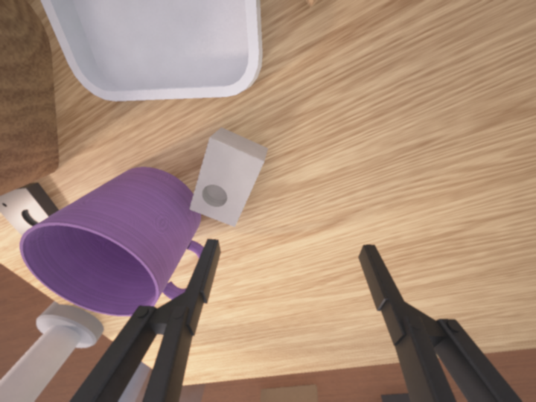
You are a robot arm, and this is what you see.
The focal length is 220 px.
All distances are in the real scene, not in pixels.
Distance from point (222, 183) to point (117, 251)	13 centimetres
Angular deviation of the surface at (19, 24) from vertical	0°
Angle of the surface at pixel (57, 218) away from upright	1°
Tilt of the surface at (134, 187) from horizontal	89°
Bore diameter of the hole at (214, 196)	2 centimetres
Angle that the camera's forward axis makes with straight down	32°
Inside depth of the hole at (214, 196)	1 centimetre
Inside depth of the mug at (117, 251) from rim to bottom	8 centimetres
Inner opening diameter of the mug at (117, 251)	9 centimetres
